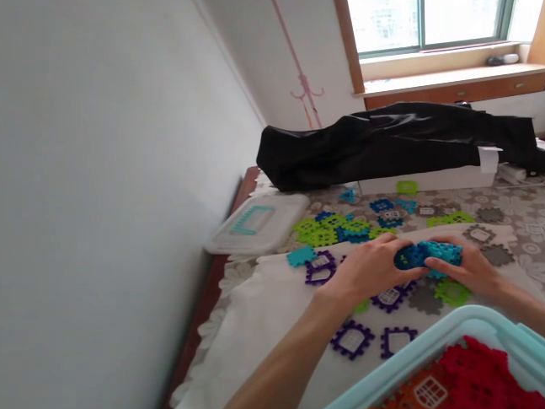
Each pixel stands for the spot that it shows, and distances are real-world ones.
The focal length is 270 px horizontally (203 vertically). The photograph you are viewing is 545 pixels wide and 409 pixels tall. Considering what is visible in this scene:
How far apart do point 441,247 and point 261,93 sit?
153.8cm

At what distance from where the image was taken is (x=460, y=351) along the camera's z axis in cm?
27.9

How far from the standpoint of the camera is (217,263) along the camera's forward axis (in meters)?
0.66

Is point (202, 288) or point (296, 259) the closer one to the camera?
point (296, 259)

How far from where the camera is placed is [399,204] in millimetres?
598

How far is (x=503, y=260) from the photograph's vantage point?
1.210 ft

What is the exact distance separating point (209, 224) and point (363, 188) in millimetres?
396

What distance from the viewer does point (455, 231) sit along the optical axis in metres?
0.44

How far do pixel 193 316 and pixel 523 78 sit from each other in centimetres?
251.9

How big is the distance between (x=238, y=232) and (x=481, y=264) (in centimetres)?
54.1

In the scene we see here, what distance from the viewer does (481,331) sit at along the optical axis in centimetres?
25.0

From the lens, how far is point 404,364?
241 millimetres

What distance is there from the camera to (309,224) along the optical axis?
64.6cm

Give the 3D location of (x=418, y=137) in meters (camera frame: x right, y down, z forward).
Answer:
(0.294, -0.191, 0.500)

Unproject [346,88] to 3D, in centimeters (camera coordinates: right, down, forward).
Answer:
(43.1, -96.6, 161.4)

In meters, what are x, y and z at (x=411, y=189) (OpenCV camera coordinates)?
(0.339, -0.048, 0.616)

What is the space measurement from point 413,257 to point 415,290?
0.08 metres

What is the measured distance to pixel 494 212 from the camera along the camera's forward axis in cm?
46.1

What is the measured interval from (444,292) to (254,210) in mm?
526
